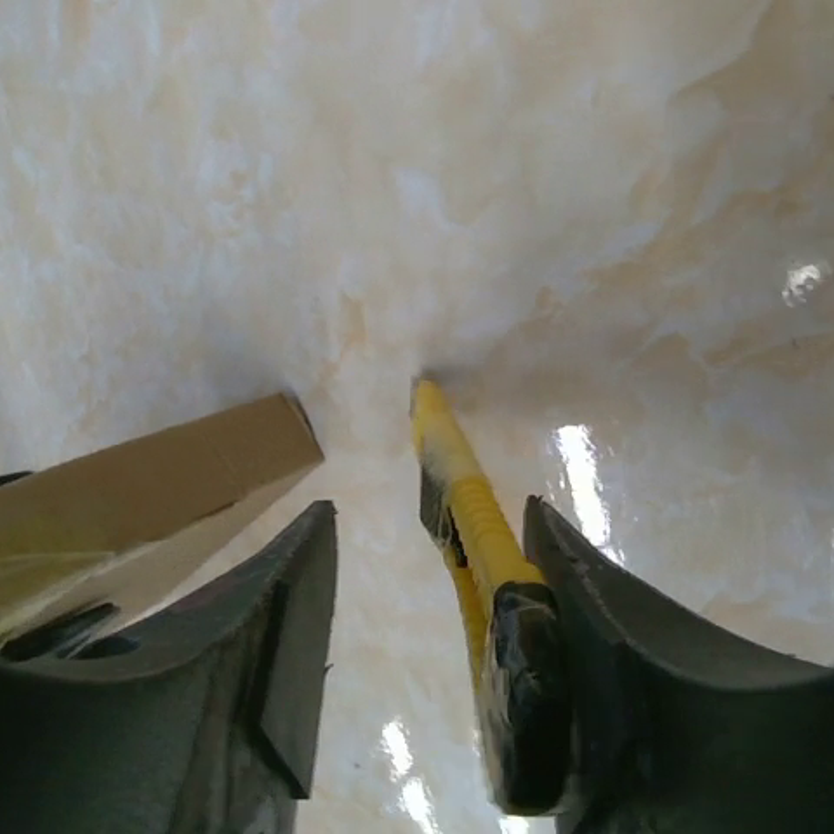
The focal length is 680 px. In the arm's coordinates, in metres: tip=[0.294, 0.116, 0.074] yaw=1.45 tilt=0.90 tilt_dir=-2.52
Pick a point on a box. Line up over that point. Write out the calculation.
Box: at (122, 522)
Where the gripper would land: (456, 505)
Offset right in the image ≈ -0.104 m
Offset up in the image ≈ -0.024 m
Image right, in the arm's axes = (cos(yaw), sin(yaw)) = (cos(1.45), sin(1.45)) = (0.121, 0.993)
Image up, in the arm's axes = (-sin(yaw), cos(yaw)) = (-0.993, 0.121)
Move = offset right × image right + offset up × image up = -0.104 × (0.121, 0.993) + (-0.024) × (-0.993, 0.121) = (0.011, -0.106) m
Goal = tip + move = (0.294, 0.116) + (0.011, -0.106) = (0.305, 0.010) m
Length of the move = √(0.011² + (-0.106)²) = 0.107 m
Lined up already (within 0.02 m)? 0.107 ≥ 0.02, so no
